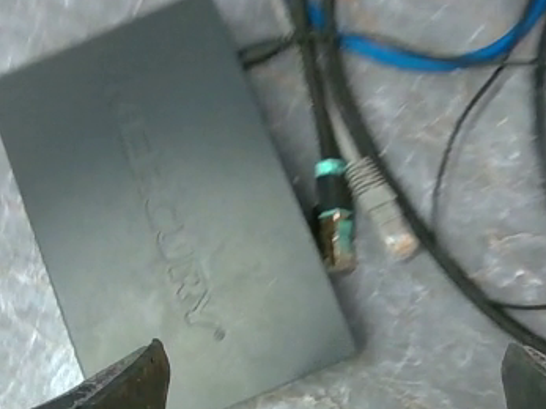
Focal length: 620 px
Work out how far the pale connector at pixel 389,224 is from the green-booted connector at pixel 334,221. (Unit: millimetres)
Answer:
23
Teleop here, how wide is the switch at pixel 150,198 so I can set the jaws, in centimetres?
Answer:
9.9
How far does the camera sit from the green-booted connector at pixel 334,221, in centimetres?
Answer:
24.8
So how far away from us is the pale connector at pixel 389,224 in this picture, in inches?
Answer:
10.0
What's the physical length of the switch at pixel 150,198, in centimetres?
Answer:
15.8
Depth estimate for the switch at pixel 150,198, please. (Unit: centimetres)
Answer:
23.8
